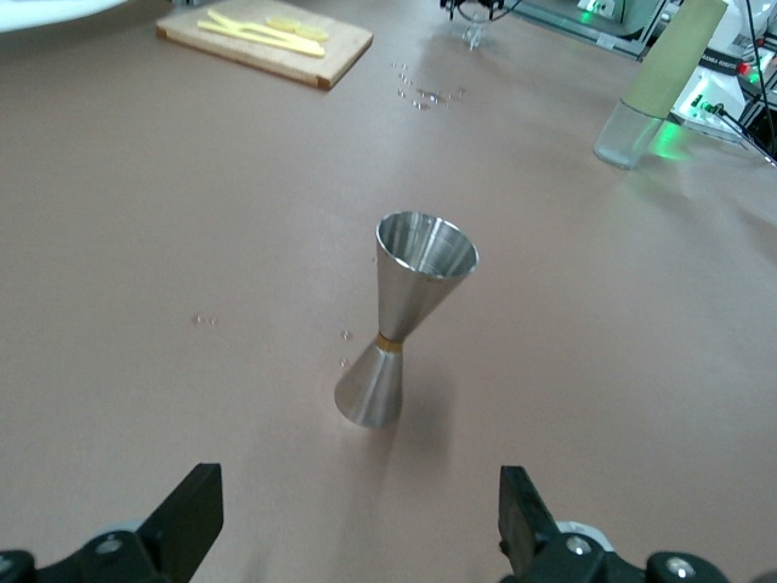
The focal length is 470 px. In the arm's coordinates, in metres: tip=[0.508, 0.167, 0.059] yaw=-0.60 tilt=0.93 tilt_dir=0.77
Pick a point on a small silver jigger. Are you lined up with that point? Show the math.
Small silver jigger: at (427, 255)
Going straight down, the gripper lands at: (332, 549)
Offset right in the image ~ 0.025 m
Offset up in the image ~ 0.104 m
Image right, in the arm's axes = (cos(yaw), sin(yaw)) = (cos(-0.60), sin(-0.60)) = (0.825, -0.565)
Image up, in the arm's axes = (-sin(yaw), cos(yaw)) = (0.565, 0.825)
Move = offset right * image right + offset up * image up = 0.025 * (0.825, -0.565) + 0.104 * (0.565, 0.825) = (0.079, 0.072) m
New position = tip + move = (0.508, 0.167) + (0.079, 0.072) = (0.587, 0.239) m
Length of the move = sqrt(0.079**2 + 0.072**2) = 0.107 m
Lined up (within 0.02 m)? 0.107 >= 0.02, so no
